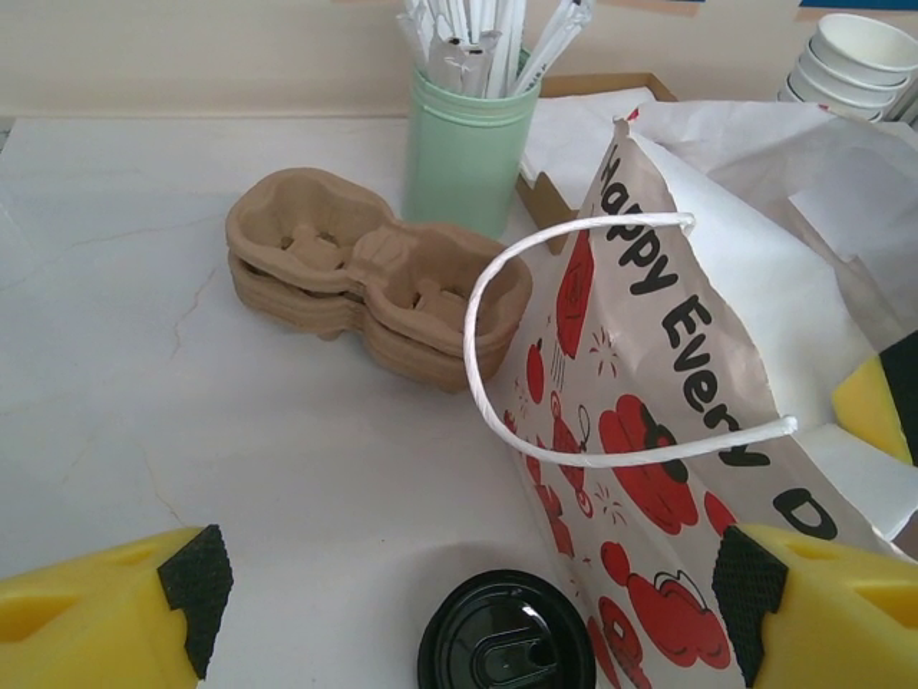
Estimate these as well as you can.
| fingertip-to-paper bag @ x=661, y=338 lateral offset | Right 7 centimeters. |
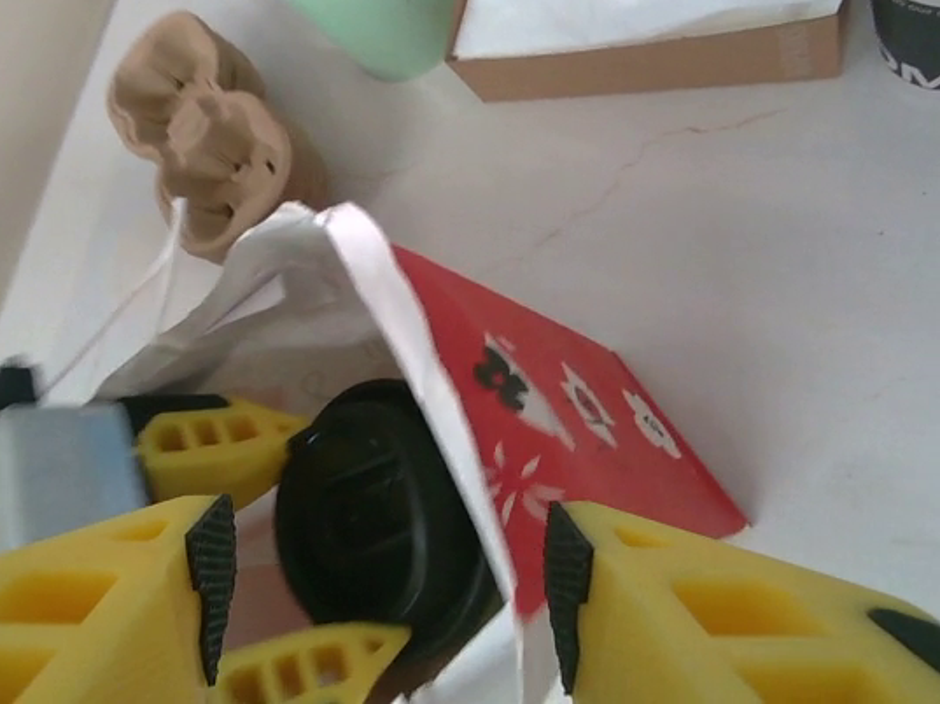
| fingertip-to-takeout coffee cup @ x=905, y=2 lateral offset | Right 20 centimeters. |
